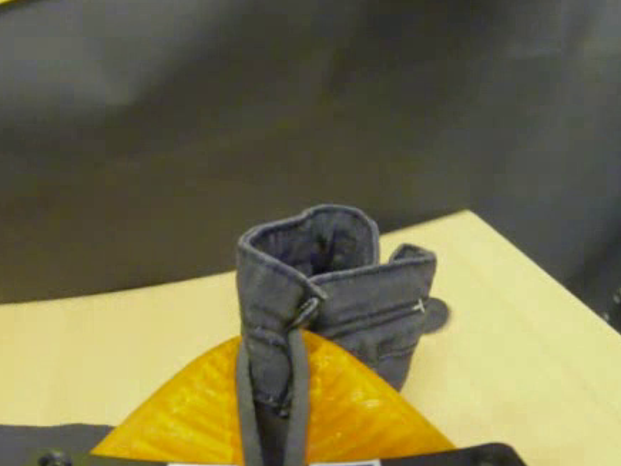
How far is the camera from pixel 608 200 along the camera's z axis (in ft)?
2.130

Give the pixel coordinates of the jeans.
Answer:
(325,270)

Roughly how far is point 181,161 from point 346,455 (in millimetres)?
414

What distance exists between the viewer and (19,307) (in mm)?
453

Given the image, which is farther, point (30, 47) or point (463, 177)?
point (463, 177)

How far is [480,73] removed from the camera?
503 millimetres

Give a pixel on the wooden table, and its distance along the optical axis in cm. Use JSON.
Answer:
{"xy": [566, 398], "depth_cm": 28.6}

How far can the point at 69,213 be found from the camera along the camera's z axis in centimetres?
45.3

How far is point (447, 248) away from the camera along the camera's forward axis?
48.2cm

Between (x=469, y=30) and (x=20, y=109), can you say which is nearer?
(x=20, y=109)

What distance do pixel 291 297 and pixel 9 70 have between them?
38.1 cm

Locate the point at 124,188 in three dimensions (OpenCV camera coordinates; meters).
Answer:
(-0.195, -0.048, 0.453)

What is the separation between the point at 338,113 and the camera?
477mm

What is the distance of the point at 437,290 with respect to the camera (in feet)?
1.402

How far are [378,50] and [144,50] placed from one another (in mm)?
244

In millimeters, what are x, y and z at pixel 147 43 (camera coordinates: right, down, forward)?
(-147, -191, 361)

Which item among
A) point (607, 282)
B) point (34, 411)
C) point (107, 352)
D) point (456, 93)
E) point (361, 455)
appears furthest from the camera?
point (607, 282)

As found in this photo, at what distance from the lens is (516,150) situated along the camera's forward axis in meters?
0.572

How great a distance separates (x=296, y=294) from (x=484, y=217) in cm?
53.3
